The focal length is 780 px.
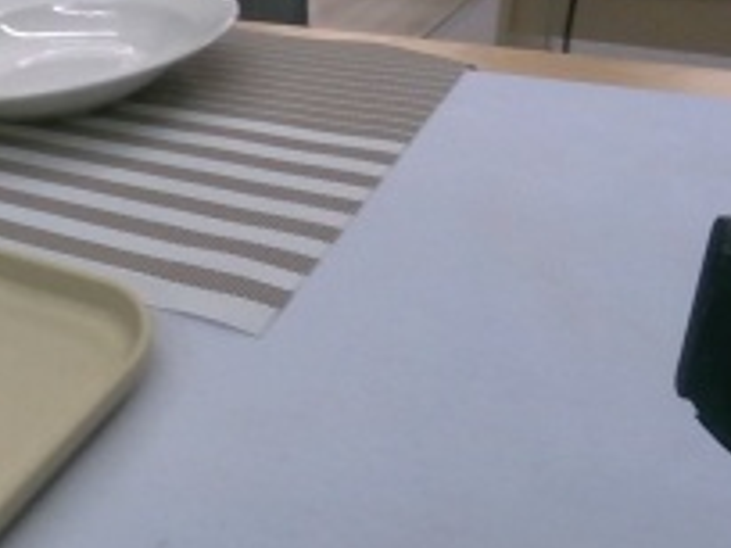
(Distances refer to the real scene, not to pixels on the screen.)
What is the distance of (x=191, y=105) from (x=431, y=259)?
0.605 ft

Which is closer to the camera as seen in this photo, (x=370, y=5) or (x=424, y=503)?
(x=424, y=503)

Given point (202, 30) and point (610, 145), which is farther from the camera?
point (202, 30)

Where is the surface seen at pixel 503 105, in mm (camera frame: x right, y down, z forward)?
(68, -85, 408)

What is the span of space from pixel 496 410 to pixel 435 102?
0.222 m

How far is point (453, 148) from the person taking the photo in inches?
14.44

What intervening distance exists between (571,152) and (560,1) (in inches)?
48.72

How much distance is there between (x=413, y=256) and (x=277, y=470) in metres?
0.111

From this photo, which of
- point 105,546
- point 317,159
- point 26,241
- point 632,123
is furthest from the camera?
point 632,123

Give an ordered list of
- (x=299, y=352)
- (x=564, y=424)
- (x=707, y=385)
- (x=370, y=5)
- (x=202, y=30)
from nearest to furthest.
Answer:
1. (x=707, y=385)
2. (x=564, y=424)
3. (x=299, y=352)
4. (x=202, y=30)
5. (x=370, y=5)

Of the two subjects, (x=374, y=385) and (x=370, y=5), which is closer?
(x=374, y=385)

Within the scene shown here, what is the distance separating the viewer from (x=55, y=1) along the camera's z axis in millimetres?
473

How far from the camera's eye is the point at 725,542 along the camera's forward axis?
0.194m

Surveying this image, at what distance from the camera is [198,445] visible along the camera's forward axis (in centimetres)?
21.3

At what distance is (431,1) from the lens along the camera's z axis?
112.98 inches

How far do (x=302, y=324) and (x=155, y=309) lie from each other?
52 millimetres

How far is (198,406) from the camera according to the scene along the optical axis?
8.86 inches

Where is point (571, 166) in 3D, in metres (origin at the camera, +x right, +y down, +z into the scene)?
(0.086, -0.046, 0.351)

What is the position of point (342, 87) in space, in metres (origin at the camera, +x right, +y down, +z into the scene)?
(-0.014, -0.101, 0.426)

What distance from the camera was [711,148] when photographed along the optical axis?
0.365 metres

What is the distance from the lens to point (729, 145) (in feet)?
1.206

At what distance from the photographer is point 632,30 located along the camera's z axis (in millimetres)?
1476

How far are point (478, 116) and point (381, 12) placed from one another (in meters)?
2.531
